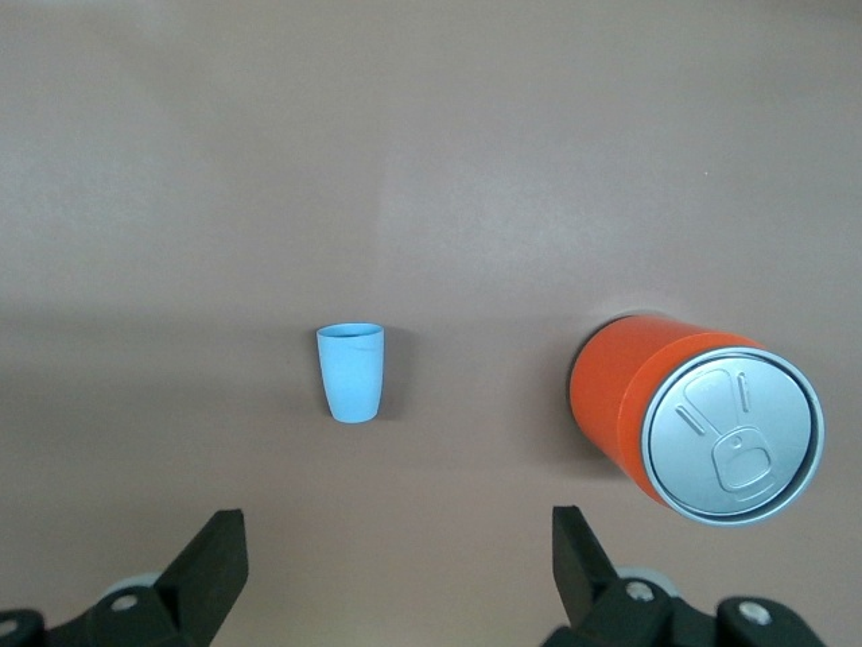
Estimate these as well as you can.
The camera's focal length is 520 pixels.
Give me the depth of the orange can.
46.0 cm
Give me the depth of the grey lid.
46.1 cm
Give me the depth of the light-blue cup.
58.0 cm
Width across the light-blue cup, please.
6.9 cm
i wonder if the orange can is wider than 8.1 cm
Yes
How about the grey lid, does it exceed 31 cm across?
No
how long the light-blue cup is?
12.0 cm
